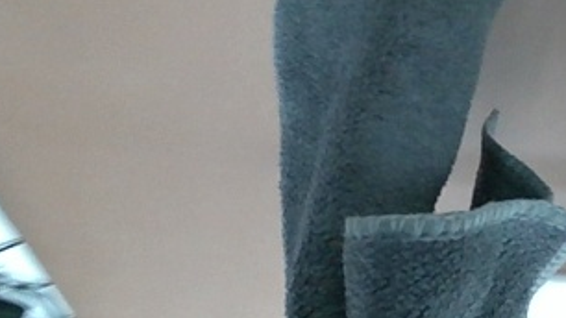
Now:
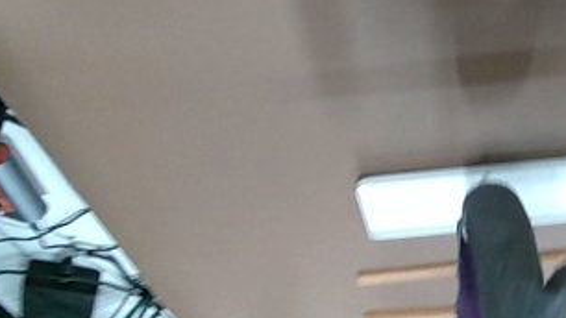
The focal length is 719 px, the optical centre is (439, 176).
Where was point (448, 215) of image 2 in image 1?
hidden
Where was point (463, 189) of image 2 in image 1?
hidden
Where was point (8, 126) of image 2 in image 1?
out of view
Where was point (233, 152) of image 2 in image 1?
[194, 210]
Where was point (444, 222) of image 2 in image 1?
out of view
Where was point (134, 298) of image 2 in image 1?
out of view
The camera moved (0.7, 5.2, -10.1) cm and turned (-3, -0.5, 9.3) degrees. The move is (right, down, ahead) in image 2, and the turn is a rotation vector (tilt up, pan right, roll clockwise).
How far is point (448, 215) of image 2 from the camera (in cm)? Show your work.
Match in image 1: hidden, so can't triangulate
Estimated depth: about 77.5 cm
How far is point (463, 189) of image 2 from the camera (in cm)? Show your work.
Match in image 1: hidden, so can't triangulate
Estimated depth: about 74.0 cm
